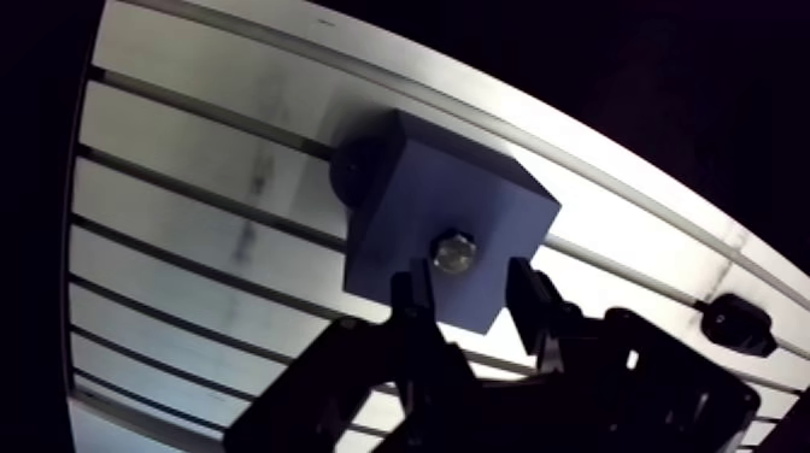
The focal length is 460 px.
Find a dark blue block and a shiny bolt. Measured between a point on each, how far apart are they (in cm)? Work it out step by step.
Dark blue block: at (422, 205), depth: about 19.0 cm
Shiny bolt: at (455, 251), depth: about 19.4 cm
Difference across the image: about 2.4 cm
Depth difference = 19.4 - 19.0 = 0.4 cm
Straight-line distance = sqrt(difference across the image^2 + depth difference^2) = sqrt(2.4^2 + 0.4^2) = 2.4 cm
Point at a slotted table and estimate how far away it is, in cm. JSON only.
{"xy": [181, 157], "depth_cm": 24.6}
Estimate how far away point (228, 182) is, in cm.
25.4
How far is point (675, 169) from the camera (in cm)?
26.1
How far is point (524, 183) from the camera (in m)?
0.20
